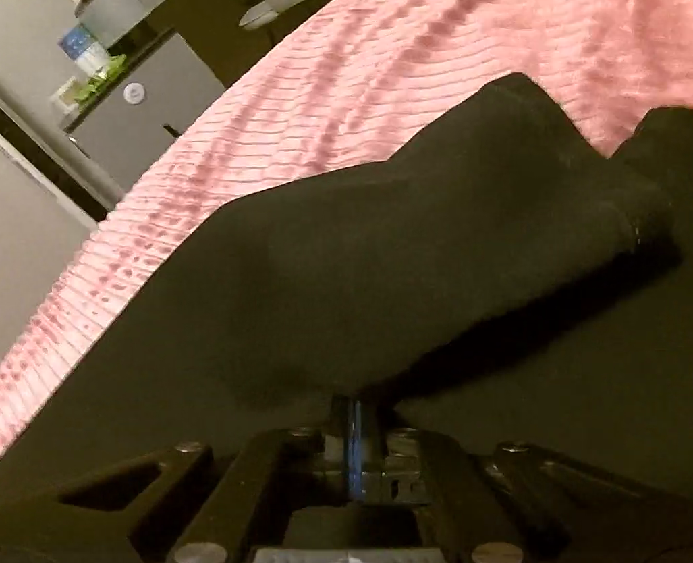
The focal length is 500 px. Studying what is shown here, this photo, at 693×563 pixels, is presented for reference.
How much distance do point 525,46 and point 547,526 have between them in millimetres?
265

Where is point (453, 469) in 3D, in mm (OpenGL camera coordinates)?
(19, -32, -82)

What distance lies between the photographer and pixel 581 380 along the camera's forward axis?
13.1 cm

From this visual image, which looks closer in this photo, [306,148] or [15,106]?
[306,148]

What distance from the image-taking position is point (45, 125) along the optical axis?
1377mm

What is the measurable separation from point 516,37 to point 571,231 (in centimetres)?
18.0

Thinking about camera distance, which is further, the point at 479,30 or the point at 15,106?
the point at 15,106

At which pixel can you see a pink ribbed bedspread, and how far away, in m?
(478, 22), 0.291 m

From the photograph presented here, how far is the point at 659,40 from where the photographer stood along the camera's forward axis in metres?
0.21

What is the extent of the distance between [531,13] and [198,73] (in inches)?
47.87

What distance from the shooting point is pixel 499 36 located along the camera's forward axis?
268 millimetres

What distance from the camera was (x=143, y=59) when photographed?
47.01 inches

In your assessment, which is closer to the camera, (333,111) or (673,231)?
(673,231)

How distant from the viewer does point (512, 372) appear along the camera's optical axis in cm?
13.3

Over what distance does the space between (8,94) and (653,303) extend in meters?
1.76

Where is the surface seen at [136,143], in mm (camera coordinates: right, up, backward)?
(-570, 377, -1254)

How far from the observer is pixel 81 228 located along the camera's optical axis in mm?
1635

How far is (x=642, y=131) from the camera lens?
0.17 metres
